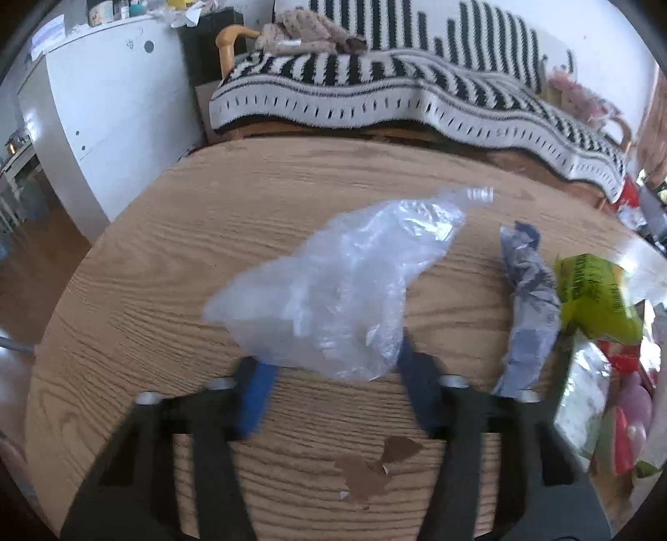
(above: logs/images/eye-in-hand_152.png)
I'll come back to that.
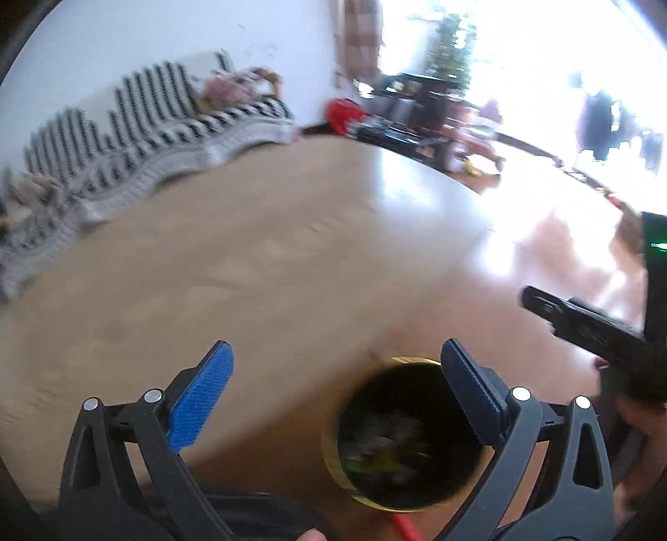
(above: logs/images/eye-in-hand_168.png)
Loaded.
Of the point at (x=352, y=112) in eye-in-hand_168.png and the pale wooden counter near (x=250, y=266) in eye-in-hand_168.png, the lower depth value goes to the pale wooden counter near (x=250, y=266) in eye-in-hand_168.png.
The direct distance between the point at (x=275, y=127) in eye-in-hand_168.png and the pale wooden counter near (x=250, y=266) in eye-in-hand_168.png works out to 1062 mm.
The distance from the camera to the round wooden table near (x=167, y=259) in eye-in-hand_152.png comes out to 153 mm.
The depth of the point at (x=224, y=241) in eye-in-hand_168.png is 301 mm.
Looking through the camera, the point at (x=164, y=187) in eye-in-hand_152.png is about 209 mm away.
